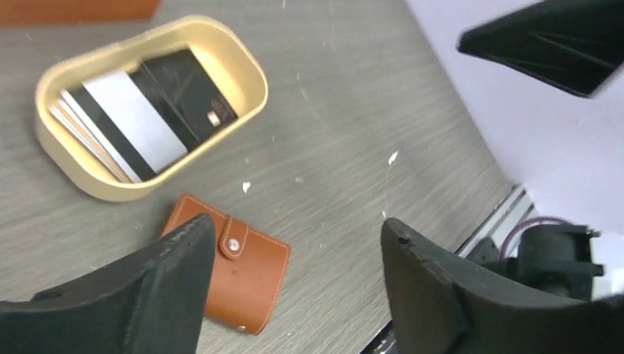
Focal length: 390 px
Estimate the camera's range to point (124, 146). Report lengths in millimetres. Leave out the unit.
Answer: 288
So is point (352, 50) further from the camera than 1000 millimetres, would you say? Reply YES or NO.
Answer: NO
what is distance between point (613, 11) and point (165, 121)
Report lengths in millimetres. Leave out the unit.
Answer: 297
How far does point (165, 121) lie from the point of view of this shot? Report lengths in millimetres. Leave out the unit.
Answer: 318
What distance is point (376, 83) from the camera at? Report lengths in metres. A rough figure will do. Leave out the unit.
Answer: 0.55
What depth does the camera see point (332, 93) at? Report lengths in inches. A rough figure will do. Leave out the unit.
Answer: 19
